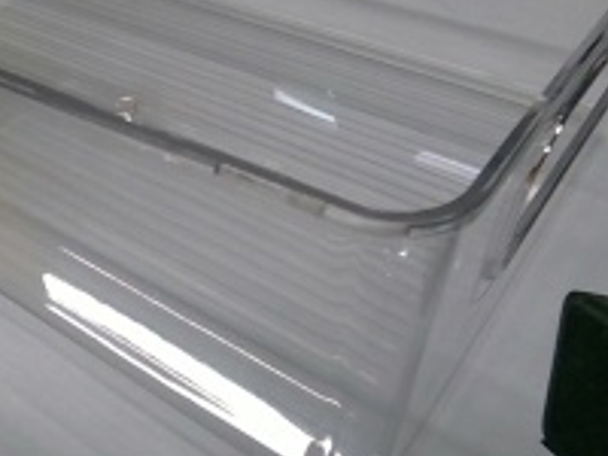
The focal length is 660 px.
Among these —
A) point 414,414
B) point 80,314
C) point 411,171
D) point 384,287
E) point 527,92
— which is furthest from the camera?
point 527,92

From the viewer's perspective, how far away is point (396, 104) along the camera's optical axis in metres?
0.233

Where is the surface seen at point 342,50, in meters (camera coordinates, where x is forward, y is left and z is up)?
(0.256, -0.013, 0.066)

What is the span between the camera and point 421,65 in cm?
25.0

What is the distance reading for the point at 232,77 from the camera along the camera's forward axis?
24.2 cm

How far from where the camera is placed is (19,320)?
16.1cm

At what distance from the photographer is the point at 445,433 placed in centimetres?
14.8

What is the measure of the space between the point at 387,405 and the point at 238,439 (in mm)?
37

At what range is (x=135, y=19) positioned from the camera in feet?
0.888

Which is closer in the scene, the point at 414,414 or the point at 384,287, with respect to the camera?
the point at 384,287

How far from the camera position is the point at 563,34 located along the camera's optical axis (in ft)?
0.883

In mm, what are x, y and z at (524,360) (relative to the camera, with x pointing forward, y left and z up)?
(164, -51, -32)

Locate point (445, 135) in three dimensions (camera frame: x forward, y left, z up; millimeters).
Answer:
(222, -43, 29)

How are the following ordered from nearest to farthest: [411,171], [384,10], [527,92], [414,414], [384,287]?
[384,287] → [414,414] → [411,171] → [527,92] → [384,10]

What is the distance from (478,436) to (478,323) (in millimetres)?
28

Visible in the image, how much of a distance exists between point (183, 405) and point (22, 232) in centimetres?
6.3

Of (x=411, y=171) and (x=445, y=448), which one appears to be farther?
(x=411, y=171)

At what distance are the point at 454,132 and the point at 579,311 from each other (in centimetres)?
13.9

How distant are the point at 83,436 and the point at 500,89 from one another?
0.180 m

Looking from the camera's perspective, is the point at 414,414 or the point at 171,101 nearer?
the point at 414,414

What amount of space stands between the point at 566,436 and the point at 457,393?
0.217 ft

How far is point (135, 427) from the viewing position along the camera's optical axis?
0.461 feet

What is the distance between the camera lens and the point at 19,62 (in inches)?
9.71
